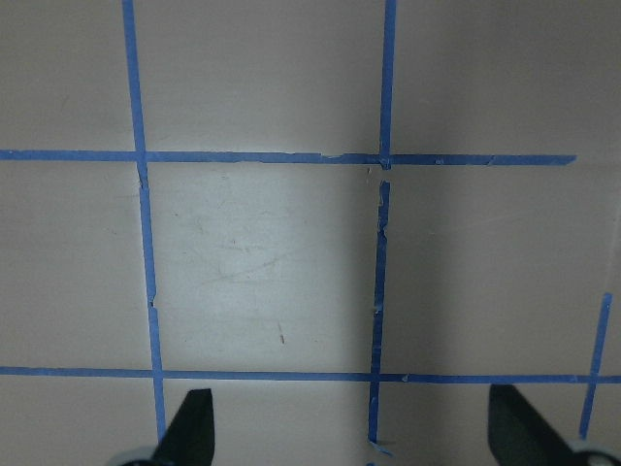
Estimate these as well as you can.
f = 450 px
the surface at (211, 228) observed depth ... 46.1 cm
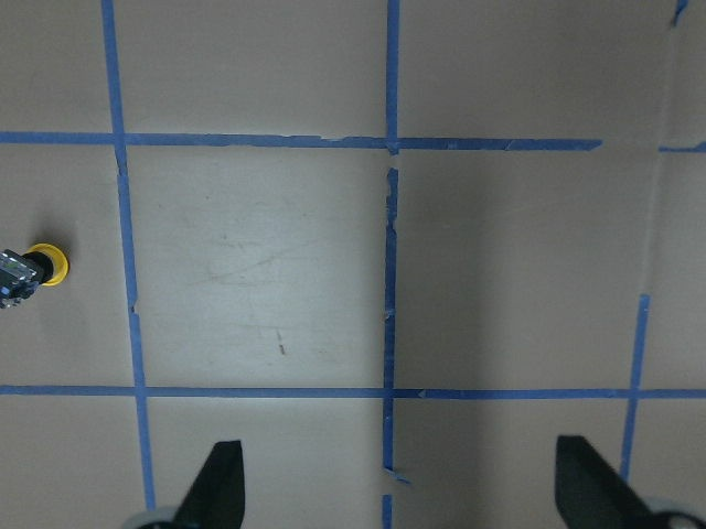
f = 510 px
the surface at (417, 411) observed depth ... 50.6 cm
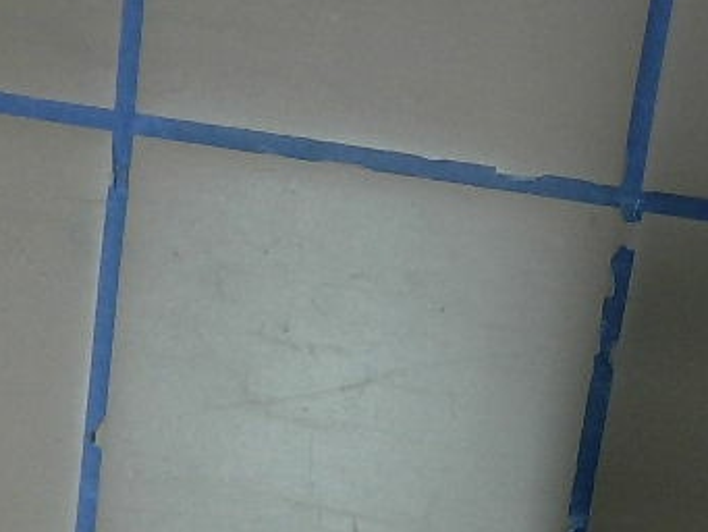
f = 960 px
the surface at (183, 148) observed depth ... 46.9 cm
